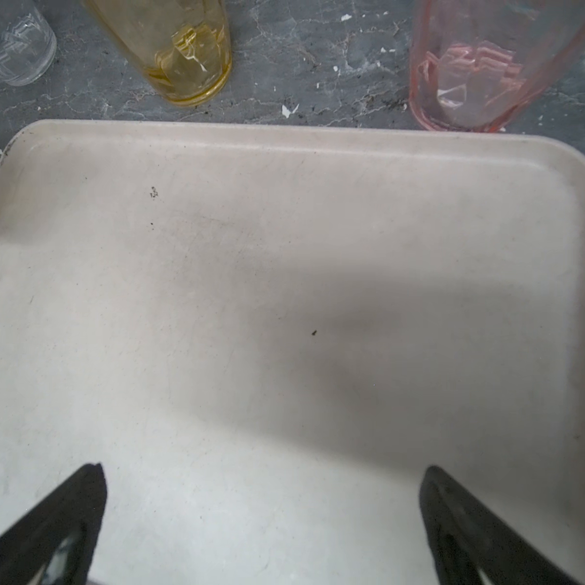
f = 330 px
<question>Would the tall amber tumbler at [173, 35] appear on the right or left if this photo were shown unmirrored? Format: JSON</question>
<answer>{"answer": "left"}</answer>
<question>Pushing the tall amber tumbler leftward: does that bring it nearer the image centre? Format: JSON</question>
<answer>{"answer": "no"}</answer>
